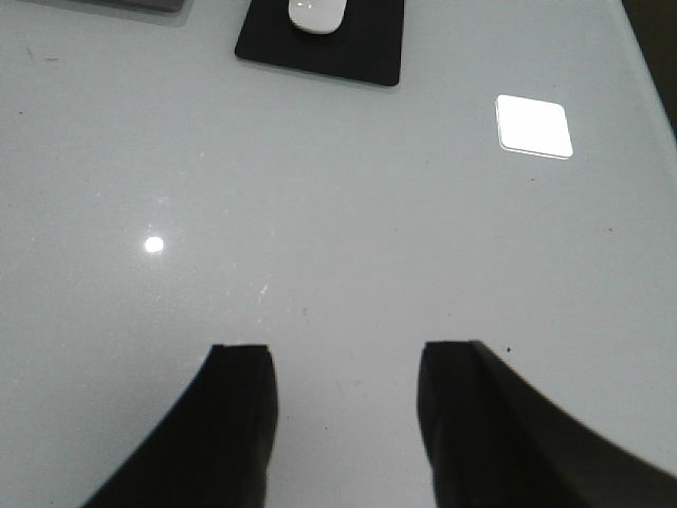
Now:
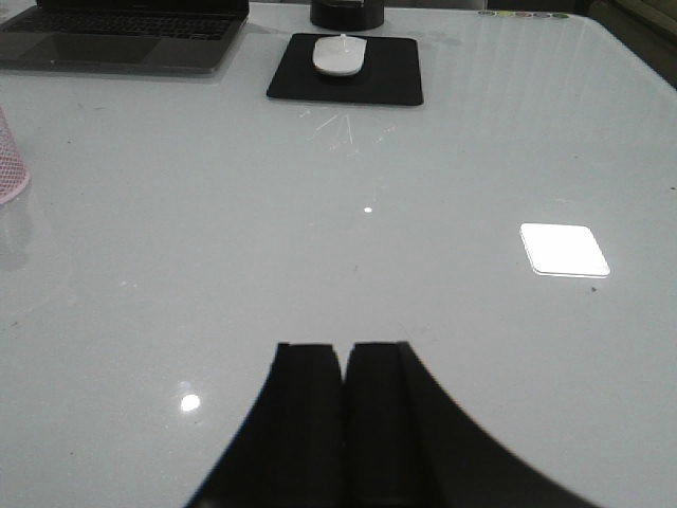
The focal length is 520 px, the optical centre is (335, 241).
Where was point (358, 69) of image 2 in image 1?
[336, 26]
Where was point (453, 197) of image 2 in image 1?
[408, 224]
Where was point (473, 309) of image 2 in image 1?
[404, 366]
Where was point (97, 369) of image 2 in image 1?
[67, 419]
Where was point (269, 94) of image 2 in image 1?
[237, 53]
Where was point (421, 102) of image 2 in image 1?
[398, 80]
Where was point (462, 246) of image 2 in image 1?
[407, 289]
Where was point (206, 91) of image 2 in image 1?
[168, 40]
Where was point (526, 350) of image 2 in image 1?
hidden
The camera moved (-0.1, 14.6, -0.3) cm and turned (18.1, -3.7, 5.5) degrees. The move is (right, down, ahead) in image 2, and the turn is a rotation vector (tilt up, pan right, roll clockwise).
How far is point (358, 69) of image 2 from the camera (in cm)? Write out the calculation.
Match in image 1: (336, 26)
Lens distortion: small
Without the rotation = (336, 26) rotated by (-18.1, 3.7, -5.5) degrees = (357, 200)
Parallax in y = 200 - 69 = 131 px
Pixels from centre = 200 - 241 = -41 px
Depth = (focal length · move down - pixels from centre · move ahead) / parallax = (520 · 14.6 - (-41) · (-0.3)) / 131 = (7592 - 12.3) / 131 = 7579.7 / 131 = 57.9 cm
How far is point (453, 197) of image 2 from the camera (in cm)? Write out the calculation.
Match in image 1: (408, 224)
Lens distortion: small
Without the rotation = (408, 224) rotated by (-18.1, 3.7, -5.5) degrees = (452, 384)
Parallax in y = 384 - 197 = 187 px
Pixels from centre = 384 - 241 = 143 px
Depth = (focal length · move down - pixels from centre · move ahead) / parallax = (520 · 14.6 - 143 · (-0.3)) / 187 = (7592 - (-42.9)) / 187 = 7634.9 / 187 = 40.8 cm
